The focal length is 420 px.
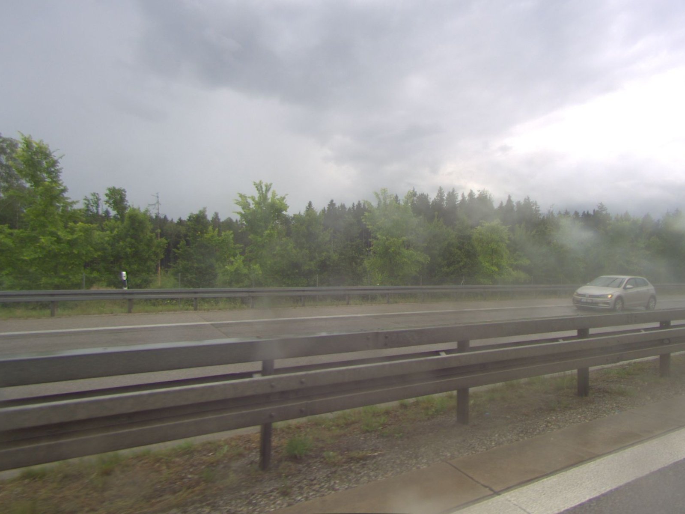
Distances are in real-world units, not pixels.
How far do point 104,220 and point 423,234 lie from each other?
15.3 meters

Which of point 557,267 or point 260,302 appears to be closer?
point 260,302

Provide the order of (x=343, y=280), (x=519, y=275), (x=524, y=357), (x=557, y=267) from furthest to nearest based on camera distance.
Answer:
1. (x=557, y=267)
2. (x=519, y=275)
3. (x=343, y=280)
4. (x=524, y=357)

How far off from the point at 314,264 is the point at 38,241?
10.9 metres

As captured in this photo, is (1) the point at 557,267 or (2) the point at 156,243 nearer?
(2) the point at 156,243

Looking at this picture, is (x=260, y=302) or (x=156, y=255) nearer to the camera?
(x=260, y=302)

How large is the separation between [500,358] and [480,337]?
328 millimetres

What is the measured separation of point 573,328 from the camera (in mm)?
4962

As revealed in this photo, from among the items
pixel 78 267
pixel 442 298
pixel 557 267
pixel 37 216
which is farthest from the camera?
pixel 557 267

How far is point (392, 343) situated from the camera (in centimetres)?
369

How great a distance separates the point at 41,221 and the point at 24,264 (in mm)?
1634

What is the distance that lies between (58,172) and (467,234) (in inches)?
786

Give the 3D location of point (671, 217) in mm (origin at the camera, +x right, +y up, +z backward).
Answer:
(29731, 3424, -36703)

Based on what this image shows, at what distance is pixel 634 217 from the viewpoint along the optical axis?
106ft

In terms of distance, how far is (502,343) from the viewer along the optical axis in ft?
15.9

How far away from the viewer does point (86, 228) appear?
15.7m

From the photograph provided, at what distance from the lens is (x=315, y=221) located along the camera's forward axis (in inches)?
808

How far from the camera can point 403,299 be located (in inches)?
735

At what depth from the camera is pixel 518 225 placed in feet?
91.2

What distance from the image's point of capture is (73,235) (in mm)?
15273

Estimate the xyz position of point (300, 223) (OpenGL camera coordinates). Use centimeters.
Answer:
(-193, 150, -1992)

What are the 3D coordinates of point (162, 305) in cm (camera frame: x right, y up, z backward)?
(-650, -167, -1556)

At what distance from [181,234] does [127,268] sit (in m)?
2.47
